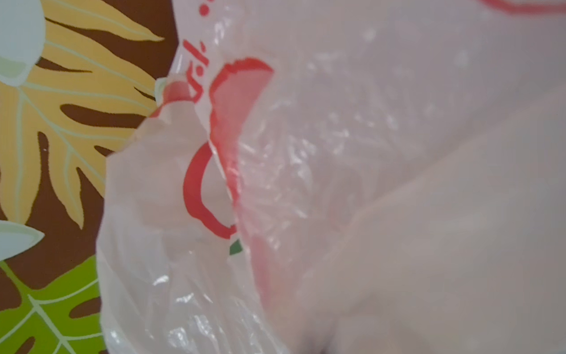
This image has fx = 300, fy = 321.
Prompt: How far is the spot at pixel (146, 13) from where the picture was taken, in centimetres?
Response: 34.6 centimeters.

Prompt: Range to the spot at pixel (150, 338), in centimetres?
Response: 14.3 centimeters.

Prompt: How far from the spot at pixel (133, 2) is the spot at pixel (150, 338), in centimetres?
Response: 32.1 centimeters.

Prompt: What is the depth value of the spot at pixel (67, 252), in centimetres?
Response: 29.5 centimeters.

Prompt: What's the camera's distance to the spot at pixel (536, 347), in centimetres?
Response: 13.4 centimeters.

